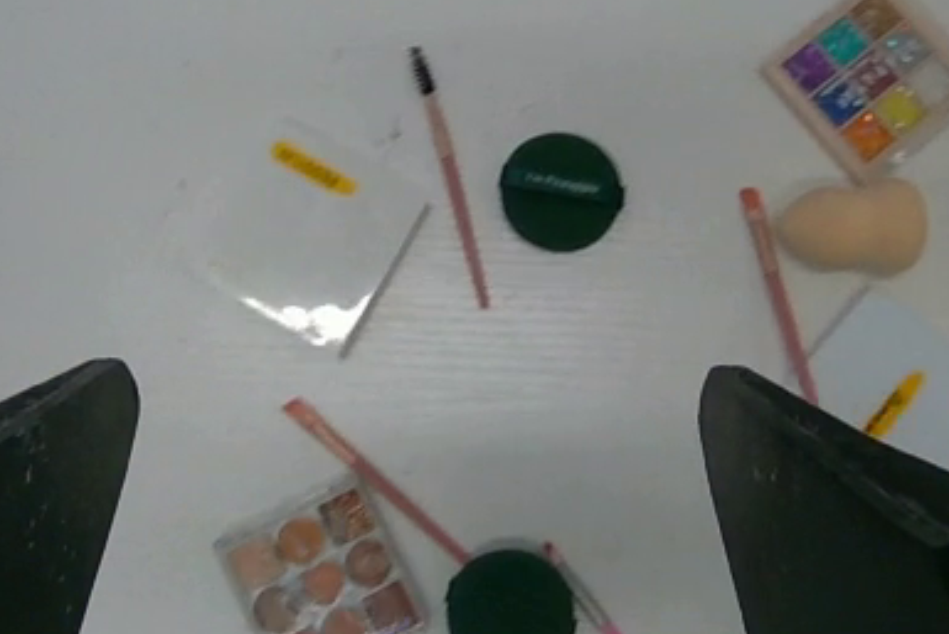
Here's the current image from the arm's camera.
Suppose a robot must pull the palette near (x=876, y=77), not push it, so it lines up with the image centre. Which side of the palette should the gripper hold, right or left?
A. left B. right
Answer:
A
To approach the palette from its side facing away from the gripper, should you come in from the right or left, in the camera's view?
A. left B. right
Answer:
B
